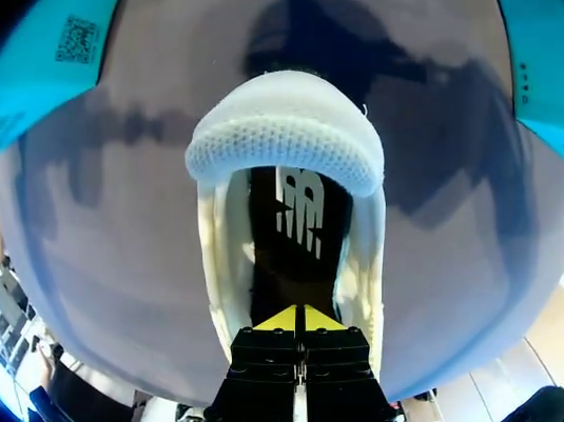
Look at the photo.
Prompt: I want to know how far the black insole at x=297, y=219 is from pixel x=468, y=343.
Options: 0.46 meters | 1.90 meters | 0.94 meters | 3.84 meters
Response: 0.46 meters

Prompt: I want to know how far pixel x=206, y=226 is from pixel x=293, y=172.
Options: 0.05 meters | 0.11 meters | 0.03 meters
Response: 0.05 meters

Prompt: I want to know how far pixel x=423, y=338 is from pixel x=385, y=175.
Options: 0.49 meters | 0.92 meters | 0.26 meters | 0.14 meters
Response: 0.26 meters

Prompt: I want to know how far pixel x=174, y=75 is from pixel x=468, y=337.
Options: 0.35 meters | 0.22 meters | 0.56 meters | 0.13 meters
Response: 0.56 meters

